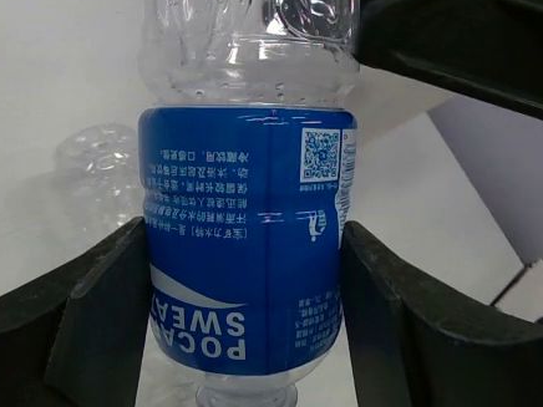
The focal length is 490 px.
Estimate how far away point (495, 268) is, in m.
0.67
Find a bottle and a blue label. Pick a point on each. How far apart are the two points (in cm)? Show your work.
Bottle: at (247, 146), depth ≈ 11.5 cm
Blue label: at (247, 186), depth ≈ 11.6 cm
Gap in the image plane ≈ 0.9 cm
Depth gap = 11.6 - 11.5 = 0.1 cm
Straight-line distance = sqrt(gap in the image plane^2 + depth gap^2) = sqrt(0.9^2 + 0.1^2) = 0.9 cm
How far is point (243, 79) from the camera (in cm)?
12.1
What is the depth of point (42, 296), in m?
0.09
